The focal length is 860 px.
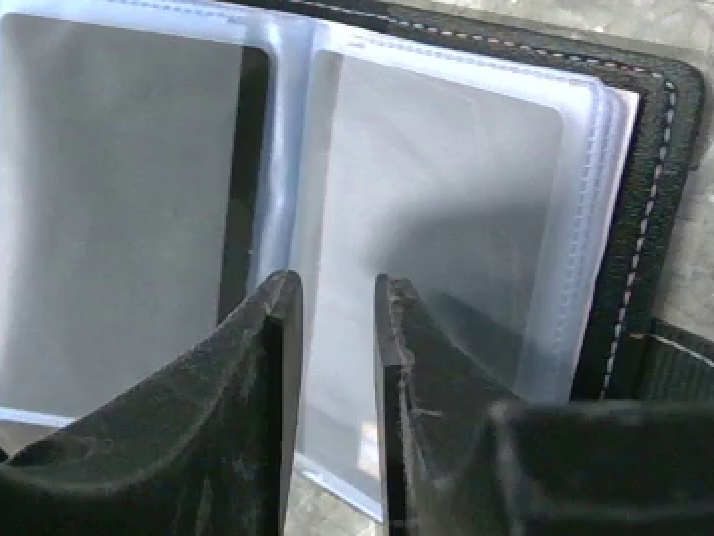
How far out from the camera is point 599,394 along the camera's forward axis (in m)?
0.14

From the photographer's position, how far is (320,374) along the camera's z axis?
0.18 meters

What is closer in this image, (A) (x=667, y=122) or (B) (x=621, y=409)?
(B) (x=621, y=409)

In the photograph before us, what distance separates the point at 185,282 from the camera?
0.583ft

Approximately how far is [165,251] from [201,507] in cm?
11.4

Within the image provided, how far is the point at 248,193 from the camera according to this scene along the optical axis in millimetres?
170

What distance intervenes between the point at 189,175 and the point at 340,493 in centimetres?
7.3

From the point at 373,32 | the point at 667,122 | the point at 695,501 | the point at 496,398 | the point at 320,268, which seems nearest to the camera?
the point at 695,501

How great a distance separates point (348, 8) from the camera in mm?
152

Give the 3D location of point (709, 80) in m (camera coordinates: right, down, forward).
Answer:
(0.053, -0.028, 0.126)

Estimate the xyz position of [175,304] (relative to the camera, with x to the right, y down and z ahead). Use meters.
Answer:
(-0.037, 0.007, 0.180)

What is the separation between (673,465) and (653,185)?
0.337ft

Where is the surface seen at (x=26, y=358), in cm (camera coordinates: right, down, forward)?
(-7.0, 1.9, 18.7)

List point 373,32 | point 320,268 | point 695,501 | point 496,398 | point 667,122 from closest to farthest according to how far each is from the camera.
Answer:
point 695,501 → point 496,398 → point 667,122 → point 373,32 → point 320,268

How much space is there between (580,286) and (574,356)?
0.01 metres

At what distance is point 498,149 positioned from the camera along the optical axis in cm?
13.8

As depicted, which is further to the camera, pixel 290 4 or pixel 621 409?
pixel 290 4

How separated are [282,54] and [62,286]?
0.07m

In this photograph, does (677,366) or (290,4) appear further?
(290,4)

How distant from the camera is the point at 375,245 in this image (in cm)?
15.9

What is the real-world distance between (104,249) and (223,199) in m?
0.03

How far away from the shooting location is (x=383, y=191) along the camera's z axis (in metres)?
0.15

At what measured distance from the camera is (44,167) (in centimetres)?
17.1
